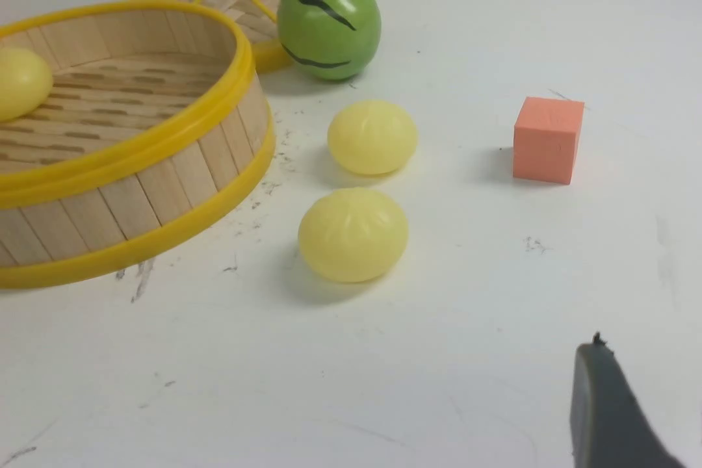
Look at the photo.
Operator: Width across the orange cube, please.
Robot: 3.6 cm
Operator: Along the viewing direction, how far away is the steamer basket?
Robot: 30.9 cm
Operator: In the actual world, the green striped ball at (328, 35) is how far from the orange cube at (546, 139)?
Robot: 17.5 cm
Operator: Report the depth value at the green striped ball.
Robot: 40.4 cm
